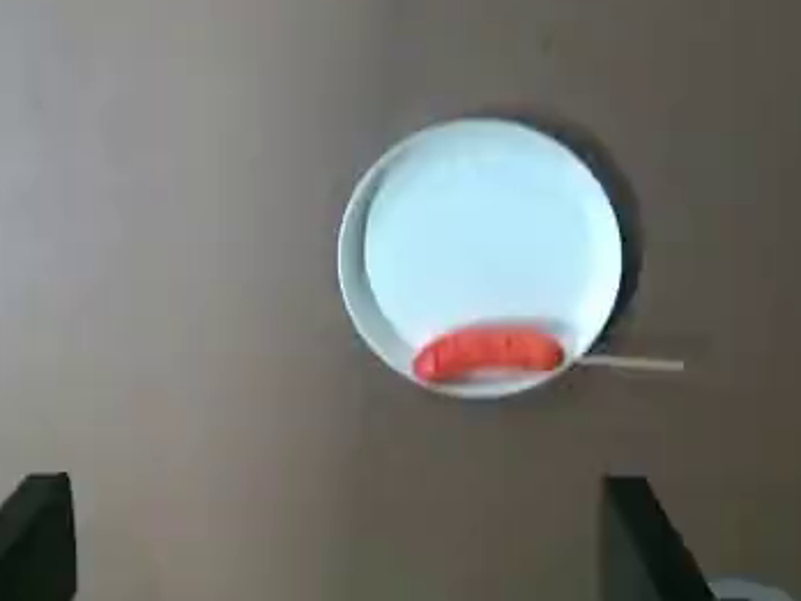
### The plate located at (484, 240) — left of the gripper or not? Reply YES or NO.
NO

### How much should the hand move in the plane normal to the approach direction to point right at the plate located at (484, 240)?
right: 6.8 centimeters / down: 4.1 centimeters

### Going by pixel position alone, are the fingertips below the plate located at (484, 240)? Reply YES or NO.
YES

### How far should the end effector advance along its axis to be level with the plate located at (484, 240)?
~43.4 centimeters

